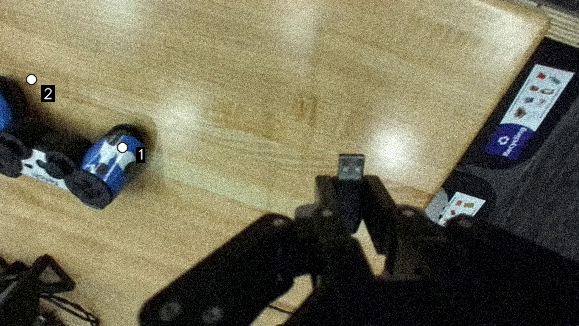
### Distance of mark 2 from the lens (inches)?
12.1 in

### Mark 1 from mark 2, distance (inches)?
4.3 in

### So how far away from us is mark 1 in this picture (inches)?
11.7 in

